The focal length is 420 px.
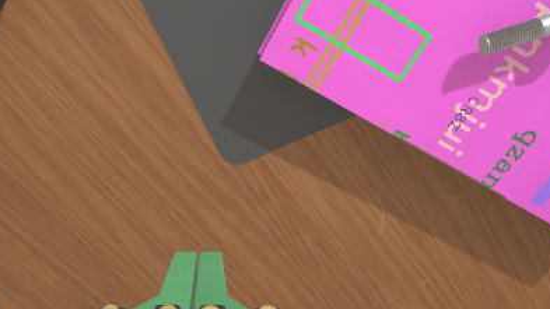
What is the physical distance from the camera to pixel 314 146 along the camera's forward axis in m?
0.212

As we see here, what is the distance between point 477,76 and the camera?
0.185 m

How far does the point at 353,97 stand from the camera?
0.184 meters

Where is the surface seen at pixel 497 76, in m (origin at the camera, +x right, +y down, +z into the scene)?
(0.091, -0.032, 0.186)

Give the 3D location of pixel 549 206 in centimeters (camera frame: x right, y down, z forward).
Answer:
(12.9, 2.5, 21.2)

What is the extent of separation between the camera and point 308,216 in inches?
8.93

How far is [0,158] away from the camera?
0.200 meters

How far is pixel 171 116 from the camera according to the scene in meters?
0.200

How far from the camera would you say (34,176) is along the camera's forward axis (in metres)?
0.205

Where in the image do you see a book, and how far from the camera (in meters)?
[518,105], 0.192 meters

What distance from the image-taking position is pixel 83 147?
20.2 cm
